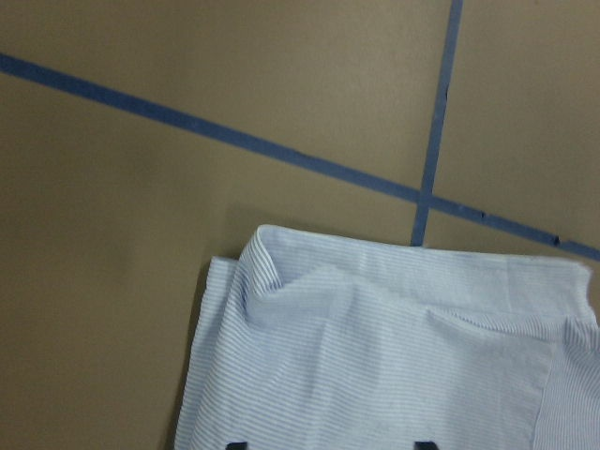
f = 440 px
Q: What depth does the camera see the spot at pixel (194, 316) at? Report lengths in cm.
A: 25.5 cm
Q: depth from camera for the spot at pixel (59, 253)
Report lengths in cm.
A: 23.6 cm
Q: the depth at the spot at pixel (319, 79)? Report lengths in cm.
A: 28.5 cm
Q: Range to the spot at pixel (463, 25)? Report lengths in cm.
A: 32.2 cm
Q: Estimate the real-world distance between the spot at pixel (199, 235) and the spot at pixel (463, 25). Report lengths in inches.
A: 9.7 in
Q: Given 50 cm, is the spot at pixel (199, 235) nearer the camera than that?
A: yes
